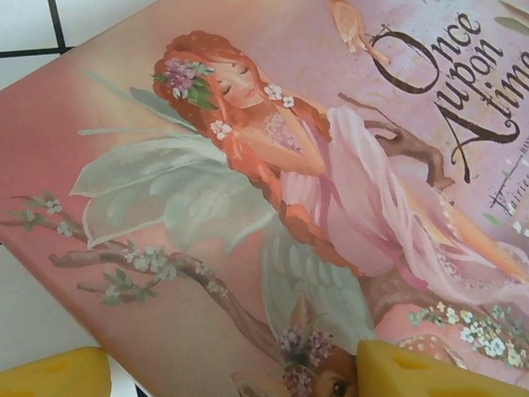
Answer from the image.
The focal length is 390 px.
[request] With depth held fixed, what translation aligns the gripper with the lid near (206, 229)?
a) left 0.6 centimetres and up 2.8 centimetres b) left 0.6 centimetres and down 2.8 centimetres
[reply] a)
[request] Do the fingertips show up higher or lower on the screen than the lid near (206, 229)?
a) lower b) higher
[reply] a)
